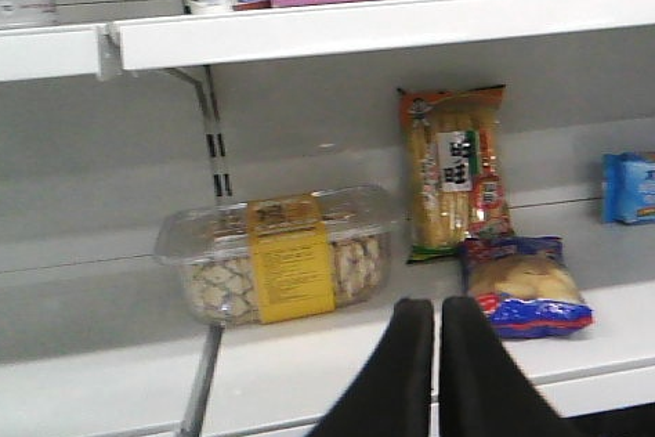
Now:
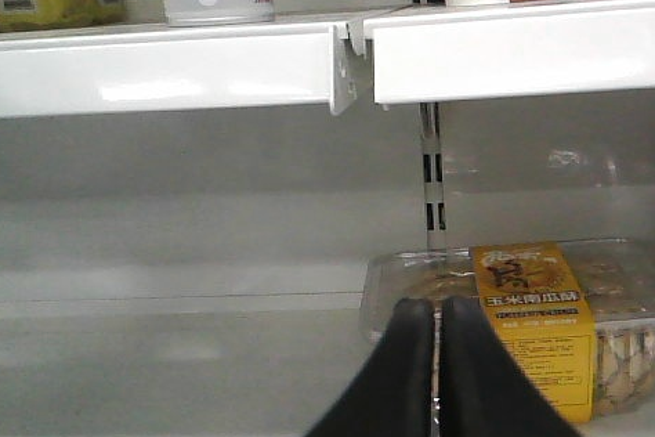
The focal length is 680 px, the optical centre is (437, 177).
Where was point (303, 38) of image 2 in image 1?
[74, 34]
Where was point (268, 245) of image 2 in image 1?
[75, 222]
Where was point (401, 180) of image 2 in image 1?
[190, 156]
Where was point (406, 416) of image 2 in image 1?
on the gripper
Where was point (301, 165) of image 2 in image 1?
[100, 151]
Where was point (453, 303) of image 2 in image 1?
on the gripper
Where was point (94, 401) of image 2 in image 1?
out of view
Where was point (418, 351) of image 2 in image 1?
on the gripper
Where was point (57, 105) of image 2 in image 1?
out of view
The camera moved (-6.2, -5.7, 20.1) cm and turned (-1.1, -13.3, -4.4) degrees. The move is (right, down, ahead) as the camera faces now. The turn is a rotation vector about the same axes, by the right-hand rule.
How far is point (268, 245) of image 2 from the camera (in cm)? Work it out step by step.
Match in image 1: (75, 222)
Lens distortion: small
Corrected for the turn = (75, 222) rotated by (1.1, 13.3, 4.4) degrees = (257, 186)
Parallax in y = 186 − 245 = -59 px
Pixels from centre = 186 − 177 = 9 px
Depth = (focal length × move down − pixels from centre × move ahead) ÷ parallax = (680 × (-5.7) − 9 × 20.1) ÷ (-59) = (-3876 − 180.9) ÷ (-59) = -4056.9 ÷ (-59) = 68.8 cm
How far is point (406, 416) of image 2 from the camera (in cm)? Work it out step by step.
Match in image 1: it moves with the camera, so can't triangulate
Depth ≈ 7.9 cm
